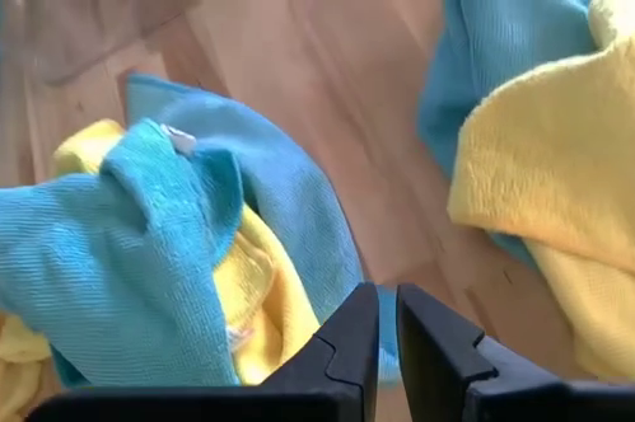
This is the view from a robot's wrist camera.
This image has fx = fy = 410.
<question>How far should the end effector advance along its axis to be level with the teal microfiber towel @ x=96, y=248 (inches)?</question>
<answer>3.0 in</answer>
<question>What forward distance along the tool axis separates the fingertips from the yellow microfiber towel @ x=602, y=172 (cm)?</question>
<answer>7.5 cm</answer>
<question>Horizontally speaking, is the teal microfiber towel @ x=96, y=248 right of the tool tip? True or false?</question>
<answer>false</answer>
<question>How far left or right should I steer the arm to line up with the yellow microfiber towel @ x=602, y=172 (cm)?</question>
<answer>9.5 cm to the right</answer>
